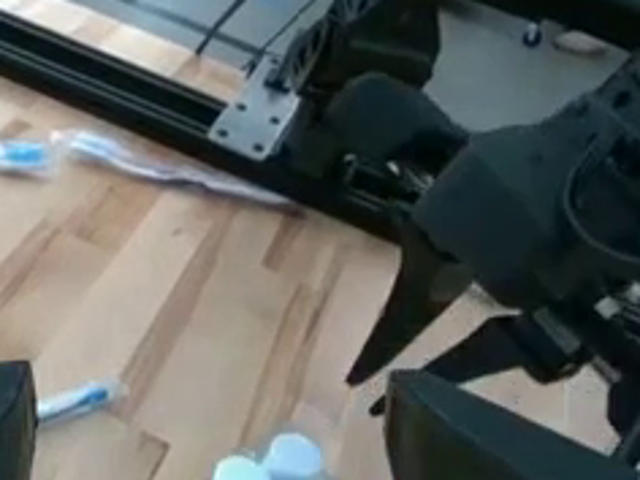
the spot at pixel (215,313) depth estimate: 55.8 centimetres
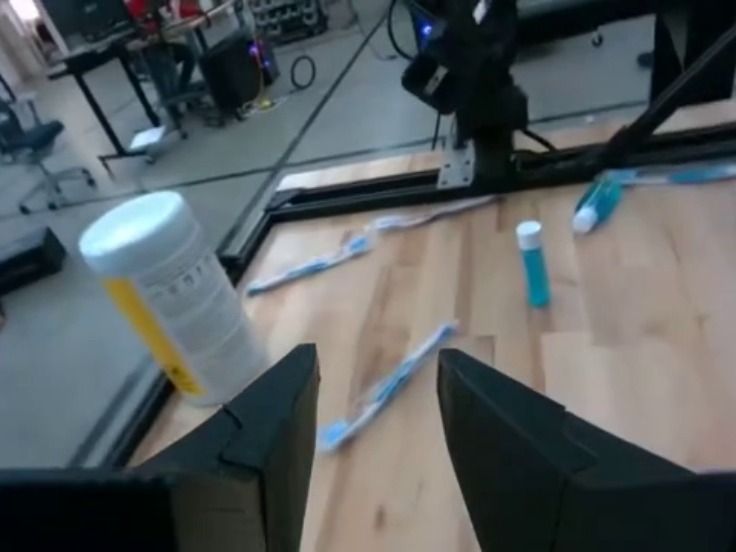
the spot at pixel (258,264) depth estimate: 74.4 centimetres
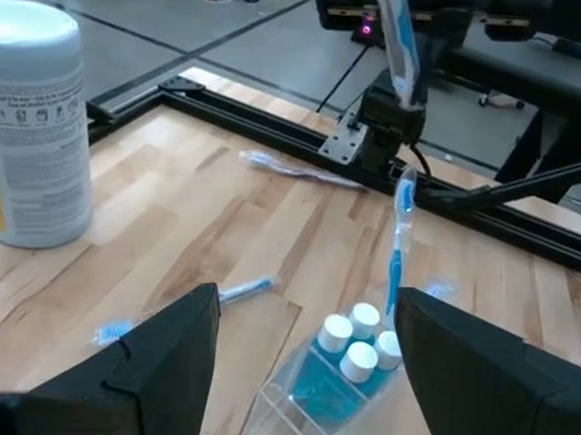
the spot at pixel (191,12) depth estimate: 373.1 centimetres
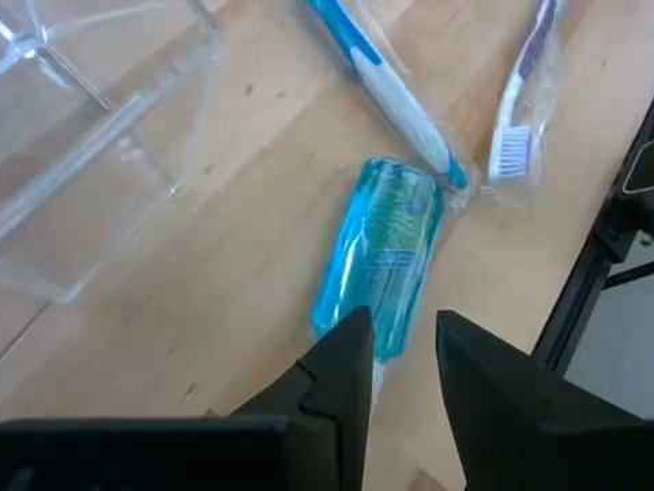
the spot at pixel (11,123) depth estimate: 13.4 centimetres
